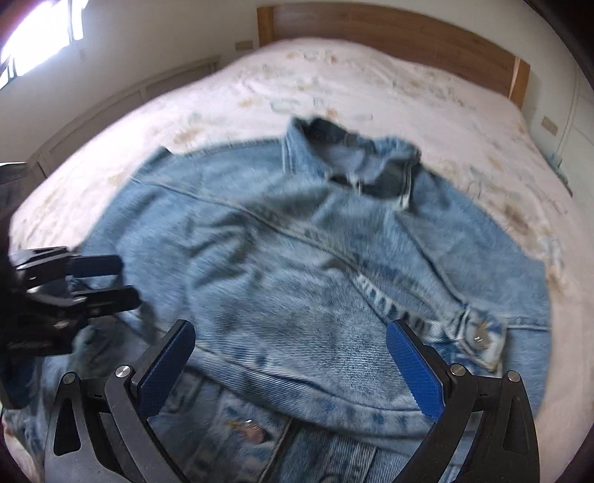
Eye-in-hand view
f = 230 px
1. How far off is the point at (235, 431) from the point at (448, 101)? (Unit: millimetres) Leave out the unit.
1069
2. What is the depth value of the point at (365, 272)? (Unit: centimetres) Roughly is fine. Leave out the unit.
15
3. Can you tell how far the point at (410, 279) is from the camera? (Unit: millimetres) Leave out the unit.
151
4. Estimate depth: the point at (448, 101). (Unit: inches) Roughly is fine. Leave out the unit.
23
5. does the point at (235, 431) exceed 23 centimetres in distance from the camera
no
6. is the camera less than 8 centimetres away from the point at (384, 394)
no
